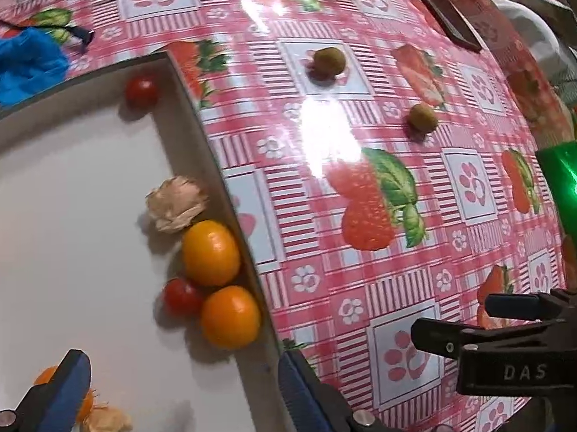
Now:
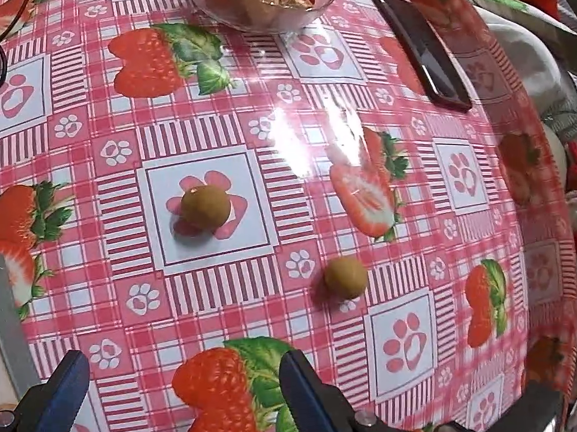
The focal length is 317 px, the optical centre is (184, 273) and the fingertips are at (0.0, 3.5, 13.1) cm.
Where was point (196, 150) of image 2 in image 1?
[311, 37]
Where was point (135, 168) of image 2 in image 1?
[274, 40]
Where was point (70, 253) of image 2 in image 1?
[234, 80]
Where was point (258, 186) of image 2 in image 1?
[355, 62]
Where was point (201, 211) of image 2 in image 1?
[332, 63]
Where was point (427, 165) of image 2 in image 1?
[456, 76]
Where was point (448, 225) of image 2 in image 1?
[479, 115]
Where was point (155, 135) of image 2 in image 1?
[282, 25]
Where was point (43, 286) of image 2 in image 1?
[211, 100]
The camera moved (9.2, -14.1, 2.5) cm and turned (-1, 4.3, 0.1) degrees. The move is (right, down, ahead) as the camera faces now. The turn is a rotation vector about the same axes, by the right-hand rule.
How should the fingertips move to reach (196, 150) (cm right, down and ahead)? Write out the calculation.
Same point in image 1: (311, 37)
Lens distortion: too large to triangulate
Depth ≈ 19.0 cm
Right of the camera ≈ 0.8 cm
Down from the camera ≈ -7.8 cm
From the fingertips = (right, down, depth) − fingertips = (0.8, -7.8, 19.0) − (0.0, 3.5, 13.1) = (0.8, -11.3, 5.9) cm
If I closed now, would that point be between the fingertips? no
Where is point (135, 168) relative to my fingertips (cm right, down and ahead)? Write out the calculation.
Same point in image 1: (274, 40)
Lens distortion: too large to triangulate
Depth ≈ 18.8 cm
Right of the camera ≈ -3.1 cm
Down from the camera ≈ -6.5 cm
From the fingertips = (right, down, depth) − fingertips = (-3.1, -6.5, 18.8) − (0.0, 3.5, 13.1) = (-3.1, -10.0, 5.7) cm
If I closed now, would that point be between the fingertips? no
